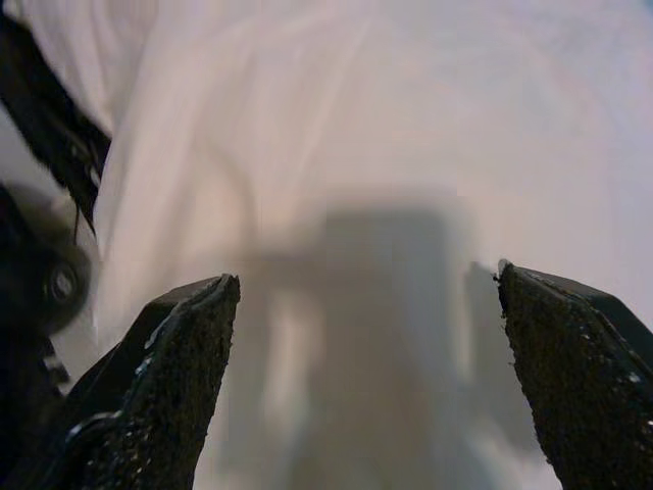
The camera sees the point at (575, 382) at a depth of 7.3 centimetres.
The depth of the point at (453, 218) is 13.4 centimetres.
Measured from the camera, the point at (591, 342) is 7.0 centimetres away.
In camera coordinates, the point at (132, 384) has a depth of 6.2 centimetres.
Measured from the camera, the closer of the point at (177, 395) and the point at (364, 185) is the point at (177, 395).
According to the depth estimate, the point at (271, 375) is 12.6 centimetres from the camera.
